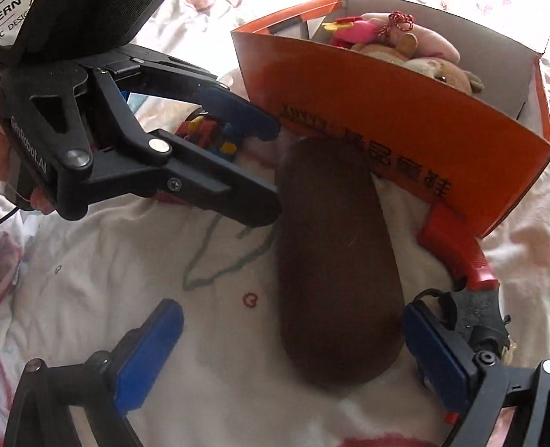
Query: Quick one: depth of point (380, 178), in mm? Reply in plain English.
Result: Point (380, 178) appears at a camera distance of 180 millimeters.
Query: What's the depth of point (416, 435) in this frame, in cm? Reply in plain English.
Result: In camera coordinates, point (416, 435) has a depth of 9 centimeters.
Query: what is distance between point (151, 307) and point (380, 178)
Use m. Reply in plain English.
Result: The actual distance between point (151, 307) and point (380, 178) is close to 0.18 meters.
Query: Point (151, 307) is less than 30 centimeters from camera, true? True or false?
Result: true
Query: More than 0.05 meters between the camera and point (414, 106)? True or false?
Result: true
